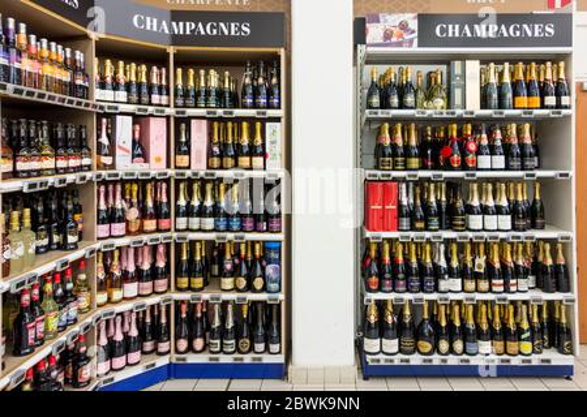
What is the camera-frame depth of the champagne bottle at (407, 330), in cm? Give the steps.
Edge pixels: (407, 300), (407, 354)
True size parallel to the image plane ≈ 39.8 cm
Apparent size = 354 - 300 = 54 px
Focal length ≈ 500 px
Depth = focal length × true size / apparent size = 500 × 39.8 / 54 = 368.5 cm
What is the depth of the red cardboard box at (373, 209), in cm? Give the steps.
Edge pixels: (373, 181), (373, 231)
True size parallel to the image plane ≈ 36.9 cm
Apparent size = 231 - 181 = 50 px
Depth = focal length × true size / apparent size = 500 × 36.9 / 50 = 369.0 cm
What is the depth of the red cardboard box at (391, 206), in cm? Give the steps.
Edge pixels: (391, 181), (390, 231)
True size parallel to the image plane ≈ 36.8 cm
Apparent size = √((391 - 390)² + (231 - 181)²) = 50 px
Depth = focal length × true size / apparent size = 500 × 36.8 / 50 = 368.0 cm
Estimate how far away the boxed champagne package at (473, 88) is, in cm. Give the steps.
Edge pixels: (472, 59), (472, 111)
True size parallel to the image plane ≈ 37.0 cm
Apparent size = 111 - 59 = 52 px
Depth = focal length × true size / apparent size = 500 × 37.0 / 52 = 355.8 cm
